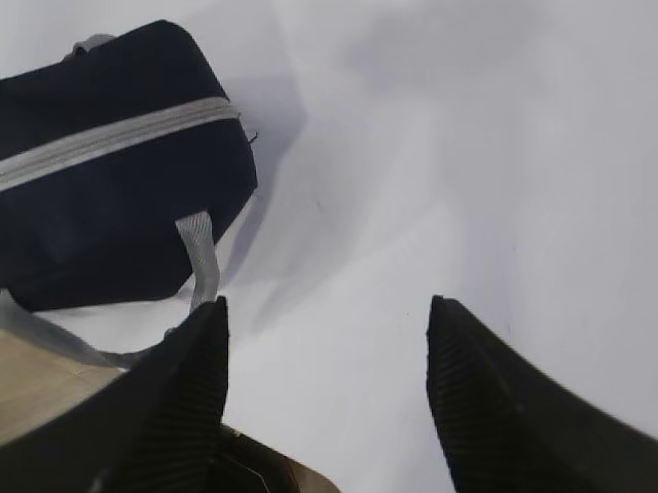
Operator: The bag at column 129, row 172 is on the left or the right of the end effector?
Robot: Left!
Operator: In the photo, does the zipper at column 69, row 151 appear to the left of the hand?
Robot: Yes
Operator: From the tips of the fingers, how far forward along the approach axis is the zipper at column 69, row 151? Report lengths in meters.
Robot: Roughly 0.169 m.
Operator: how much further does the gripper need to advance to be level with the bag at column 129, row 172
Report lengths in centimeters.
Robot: The bag at column 129, row 172 is 17.2 cm ahead.
